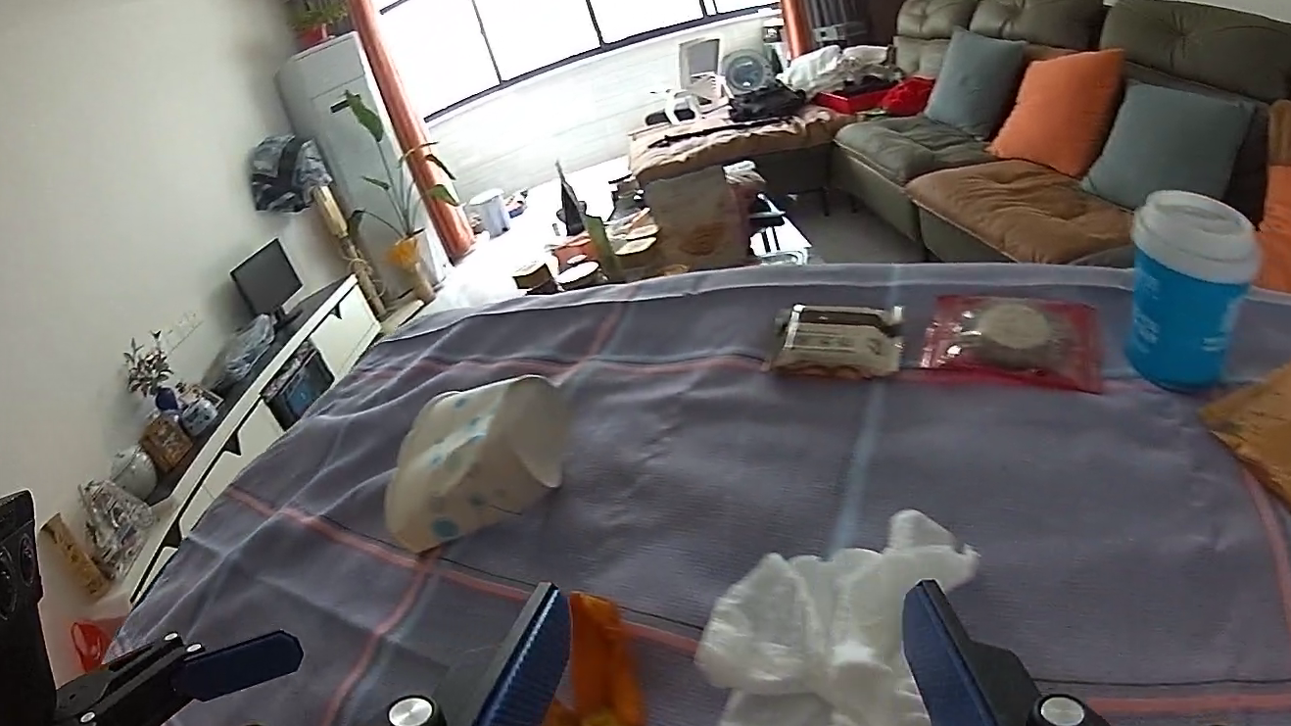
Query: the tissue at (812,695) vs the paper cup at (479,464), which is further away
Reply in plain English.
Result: When the tissue at (812,695) and the paper cup at (479,464) are compared by camera distance, the farther is the paper cup.
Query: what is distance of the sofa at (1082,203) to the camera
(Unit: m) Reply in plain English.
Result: The sofa at (1082,203) is at a depth of 1.11 m.
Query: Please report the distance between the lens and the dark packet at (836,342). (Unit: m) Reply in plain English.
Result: The distance from the camera to the dark packet at (836,342) is 0.27 m.
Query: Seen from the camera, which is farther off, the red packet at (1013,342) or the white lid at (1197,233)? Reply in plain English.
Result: Of the red packet at (1013,342) and the white lid at (1197,233), the one sitting further away is the red packet.
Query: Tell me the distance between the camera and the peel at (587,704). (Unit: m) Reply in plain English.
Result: The peel at (587,704) appears at a camera distance of 0.16 m.
